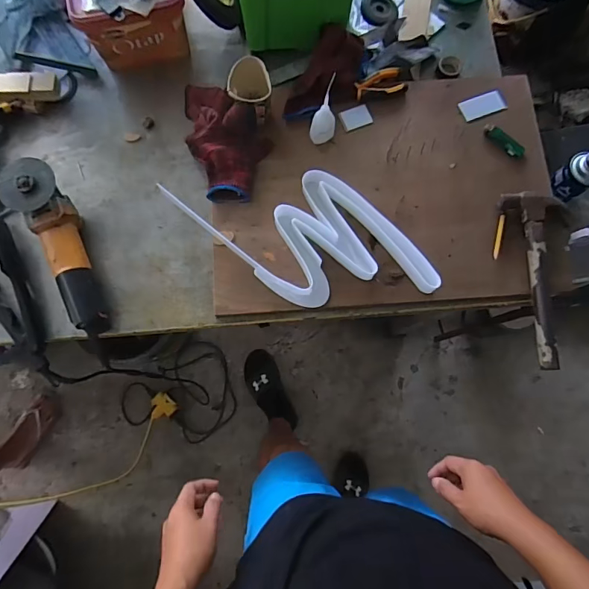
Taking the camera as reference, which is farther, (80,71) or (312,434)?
(312,434)

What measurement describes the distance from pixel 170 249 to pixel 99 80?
367 mm

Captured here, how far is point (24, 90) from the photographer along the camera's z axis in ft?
2.456

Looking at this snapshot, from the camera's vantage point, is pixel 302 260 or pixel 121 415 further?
pixel 121 415

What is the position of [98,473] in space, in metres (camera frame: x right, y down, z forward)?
(-0.621, 0.567, 1.316)

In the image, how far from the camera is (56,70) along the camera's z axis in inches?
30.97

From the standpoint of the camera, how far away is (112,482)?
4.200 ft

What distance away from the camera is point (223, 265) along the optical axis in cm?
67.9

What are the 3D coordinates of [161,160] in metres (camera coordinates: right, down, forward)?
(-0.240, -0.242, 0.752)

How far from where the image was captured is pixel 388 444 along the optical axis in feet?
4.443

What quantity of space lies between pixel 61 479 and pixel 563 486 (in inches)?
62.83

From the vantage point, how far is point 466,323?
1399 mm

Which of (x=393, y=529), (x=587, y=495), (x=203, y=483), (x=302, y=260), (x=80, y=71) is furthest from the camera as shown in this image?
(x=587, y=495)

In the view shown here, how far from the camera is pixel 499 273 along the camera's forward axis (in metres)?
0.694

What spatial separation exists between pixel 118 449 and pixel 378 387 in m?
0.867

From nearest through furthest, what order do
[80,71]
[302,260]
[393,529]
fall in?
1. [393,529]
2. [302,260]
3. [80,71]

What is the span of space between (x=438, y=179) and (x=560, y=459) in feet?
3.767

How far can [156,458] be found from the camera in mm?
1307

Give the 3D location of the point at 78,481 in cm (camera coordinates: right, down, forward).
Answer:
(-68.1, 59.0, 131.3)

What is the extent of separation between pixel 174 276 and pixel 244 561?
1.430ft

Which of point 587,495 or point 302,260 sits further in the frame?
point 587,495

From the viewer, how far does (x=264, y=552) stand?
0.533 metres

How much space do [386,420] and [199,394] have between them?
62.3 cm
